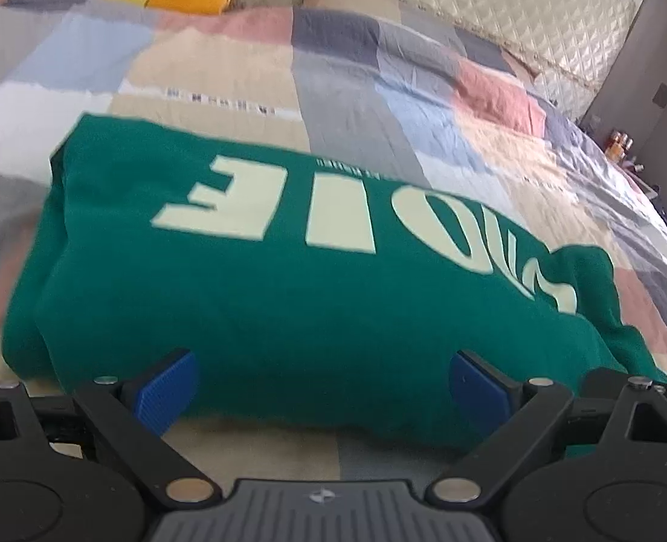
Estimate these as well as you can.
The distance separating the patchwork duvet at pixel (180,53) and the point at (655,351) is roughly 78.5 cm.
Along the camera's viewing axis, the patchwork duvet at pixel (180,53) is 59.2 cm out.
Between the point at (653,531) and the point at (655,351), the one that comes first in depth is the point at (653,531).
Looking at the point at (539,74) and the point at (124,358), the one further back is the point at (539,74).
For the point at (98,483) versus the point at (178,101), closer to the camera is the point at (98,483).
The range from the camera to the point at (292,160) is 31.3 cm.
